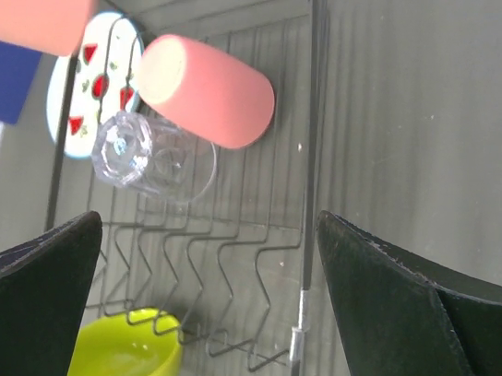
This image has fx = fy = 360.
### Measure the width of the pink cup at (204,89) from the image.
6.8 centimeters

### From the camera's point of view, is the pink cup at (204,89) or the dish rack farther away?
The dish rack

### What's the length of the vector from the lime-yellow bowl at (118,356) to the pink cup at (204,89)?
26.6 centimeters

